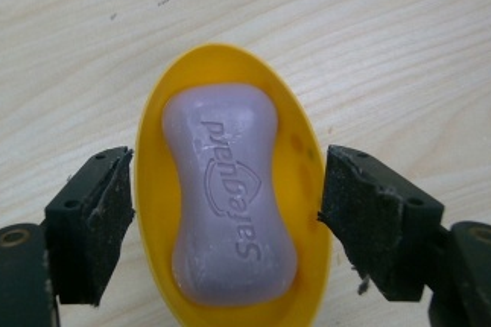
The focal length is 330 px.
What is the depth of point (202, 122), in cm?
13.1
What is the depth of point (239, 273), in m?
0.122
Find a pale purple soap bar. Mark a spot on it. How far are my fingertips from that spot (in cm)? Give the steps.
Where the fingertips would meet: at (230, 166), depth ≈ 11.4 cm
Pale purple soap bar: at (234, 254), depth ≈ 12.2 cm
Ahead = object depth − fingertip depth = 12.2 − 11.4 = 0.8 cm
Right of the fingertips ≈ 0.2 cm
Down from the fingertips ≈ 3.3 cm
Total distance = √(ahead² + right² + down²) = √(0.8² + 0.2² + 3.3²) = 3.4 cm
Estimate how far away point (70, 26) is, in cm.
19.9
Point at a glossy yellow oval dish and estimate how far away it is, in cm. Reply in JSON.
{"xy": [281, 311], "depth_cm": 13.3}
